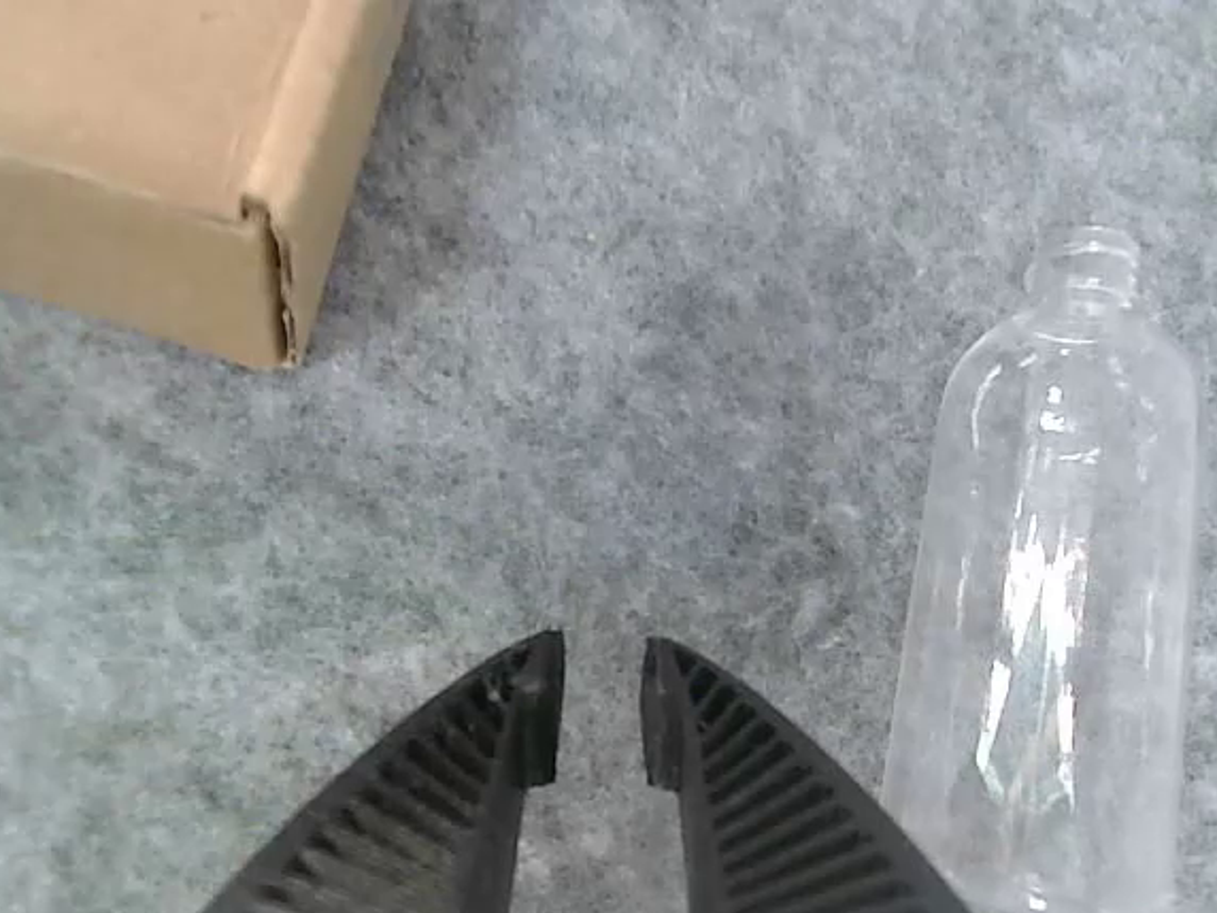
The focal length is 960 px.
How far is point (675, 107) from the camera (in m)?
0.175
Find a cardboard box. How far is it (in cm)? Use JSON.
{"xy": [171, 147], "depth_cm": 10.0}
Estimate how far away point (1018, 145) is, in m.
0.198
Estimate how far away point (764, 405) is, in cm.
17.0
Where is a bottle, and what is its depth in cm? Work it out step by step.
Location: (1030, 775)
Opposite edges: (1023, 909), (1073, 227)
Apparent size = sqrt((1073 - 1023)^2 + (909 - 227)^2) = 684 px
Actual size: about 13.2 cm
Depth = focal length * actual size / apparent size = 960 * 13.2 / 684 = 18.5 cm
